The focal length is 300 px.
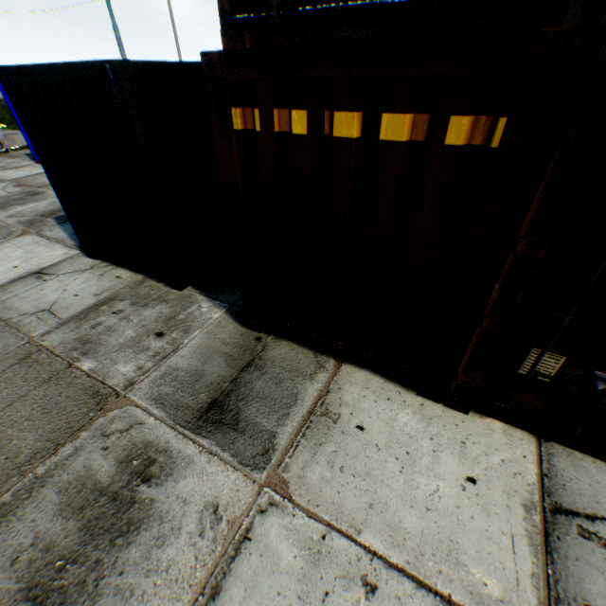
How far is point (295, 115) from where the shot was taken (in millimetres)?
2385

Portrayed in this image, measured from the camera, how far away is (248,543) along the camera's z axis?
7.59 ft

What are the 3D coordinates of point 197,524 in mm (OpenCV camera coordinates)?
(-843, 1764, 2418)

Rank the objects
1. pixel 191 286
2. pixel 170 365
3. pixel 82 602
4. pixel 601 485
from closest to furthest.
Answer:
pixel 82 602 → pixel 601 485 → pixel 170 365 → pixel 191 286

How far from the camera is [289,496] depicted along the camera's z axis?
2.57m

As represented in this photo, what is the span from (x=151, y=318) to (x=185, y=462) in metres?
2.39

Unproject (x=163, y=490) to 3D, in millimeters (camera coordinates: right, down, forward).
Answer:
(-1209, 1619, 2623)

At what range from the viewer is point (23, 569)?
2211mm

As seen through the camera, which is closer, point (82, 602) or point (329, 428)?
point (82, 602)

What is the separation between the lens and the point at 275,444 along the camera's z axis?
2930 mm

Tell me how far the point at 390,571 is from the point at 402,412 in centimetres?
134

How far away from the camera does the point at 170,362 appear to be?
3.80 meters

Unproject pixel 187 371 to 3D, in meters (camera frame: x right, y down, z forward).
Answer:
(-1.39, 0.83, 3.67)

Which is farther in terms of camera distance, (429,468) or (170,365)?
(170,365)

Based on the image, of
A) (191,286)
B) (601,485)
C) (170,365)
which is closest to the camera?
(601,485)

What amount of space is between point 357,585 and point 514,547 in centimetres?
122

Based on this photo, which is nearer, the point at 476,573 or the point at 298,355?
the point at 476,573

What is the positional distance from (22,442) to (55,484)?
70 cm

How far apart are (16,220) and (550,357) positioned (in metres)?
11.0

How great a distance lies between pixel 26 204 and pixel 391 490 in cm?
1145

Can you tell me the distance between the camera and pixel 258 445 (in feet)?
9.59

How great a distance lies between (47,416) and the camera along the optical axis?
3215 mm

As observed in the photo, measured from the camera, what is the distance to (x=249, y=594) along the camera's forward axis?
2.09 m
